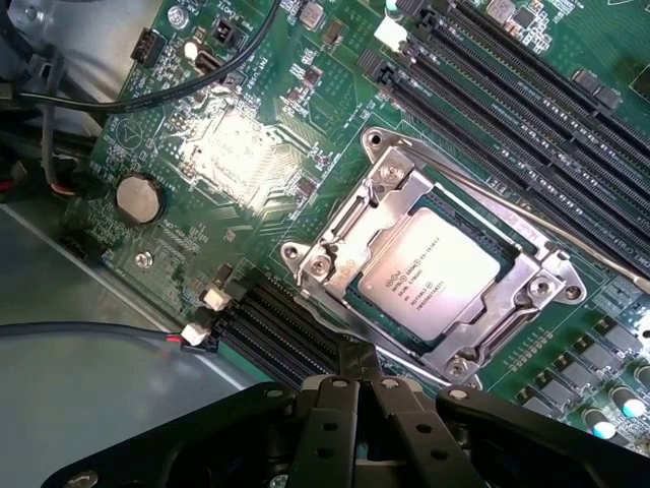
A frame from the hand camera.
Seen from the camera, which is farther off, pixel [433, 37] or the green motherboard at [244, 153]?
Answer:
The green motherboard at [244, 153].
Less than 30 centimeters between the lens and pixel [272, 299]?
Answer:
Yes.
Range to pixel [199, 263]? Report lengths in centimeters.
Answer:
Roughly 17.8 centimeters.
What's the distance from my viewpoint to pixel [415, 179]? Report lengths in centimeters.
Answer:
Roughly 14.3 centimeters.
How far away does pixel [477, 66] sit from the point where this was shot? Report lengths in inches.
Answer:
Roughly 5.3 inches.
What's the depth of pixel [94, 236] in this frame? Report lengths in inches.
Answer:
Roughly 7.3 inches.
